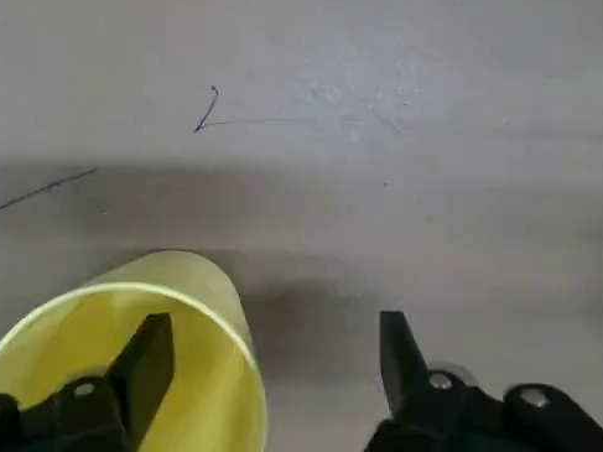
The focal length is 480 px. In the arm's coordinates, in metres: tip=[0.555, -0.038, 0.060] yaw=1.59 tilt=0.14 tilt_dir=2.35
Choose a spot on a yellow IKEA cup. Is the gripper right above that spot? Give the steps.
Yellow IKEA cup: at (212, 411)
Where the gripper would land: (274, 280)
Offset right in the image: about -0.024 m
Offset up in the image: about -0.037 m
Image right, in the arm's axes = (cos(yaw), sin(yaw)) = (cos(1.59), sin(1.59)) = (-0.019, 1.000)
Image up, in the arm's axes = (-sin(yaw), cos(yaw)) = (-1.000, -0.019)
Move = offset right * image right + offset up * image up = -0.024 * (-0.019, 1.000) + (-0.037) * (-1.000, -0.019) = (0.037, -0.023) m
New position = tip + move = (0.555, -0.038) + (0.037, -0.023) = (0.592, -0.061) m
Distance to move = sqrt(0.037^2 + (-0.023)^2) = 0.044 m
Lined up (within 0.02 m)? 0.044 >= 0.02, so no
